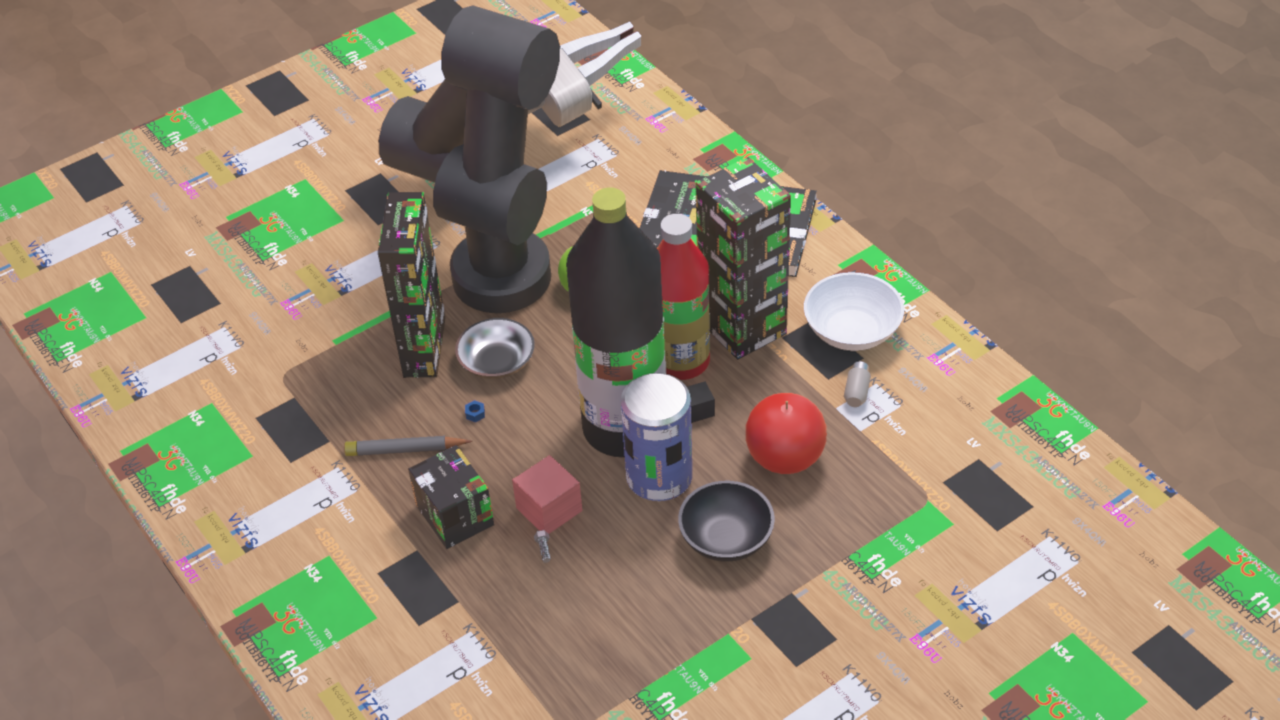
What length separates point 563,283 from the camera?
6.324 ft

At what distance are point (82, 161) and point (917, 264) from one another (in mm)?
1389

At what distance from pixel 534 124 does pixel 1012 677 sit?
0.917 meters

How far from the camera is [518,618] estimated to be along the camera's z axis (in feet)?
5.471

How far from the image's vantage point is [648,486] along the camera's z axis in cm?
173.5

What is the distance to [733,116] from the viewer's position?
3.221 metres

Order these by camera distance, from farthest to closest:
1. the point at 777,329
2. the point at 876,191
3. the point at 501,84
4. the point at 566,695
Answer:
the point at 876,191, the point at 777,329, the point at 501,84, the point at 566,695

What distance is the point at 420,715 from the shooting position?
1.601m

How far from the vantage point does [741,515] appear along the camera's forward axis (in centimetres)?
173.2

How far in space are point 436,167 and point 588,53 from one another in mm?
242

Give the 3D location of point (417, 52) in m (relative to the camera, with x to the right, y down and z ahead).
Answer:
(-0.282, -0.390, 2.257)

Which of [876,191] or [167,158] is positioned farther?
[876,191]

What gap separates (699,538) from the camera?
5.628 feet

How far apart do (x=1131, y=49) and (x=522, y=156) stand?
1825mm

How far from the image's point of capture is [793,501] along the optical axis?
1.748 metres

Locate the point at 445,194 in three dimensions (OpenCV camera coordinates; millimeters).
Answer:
(-202, -172, 1854)

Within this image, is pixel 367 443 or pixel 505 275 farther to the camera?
pixel 505 275
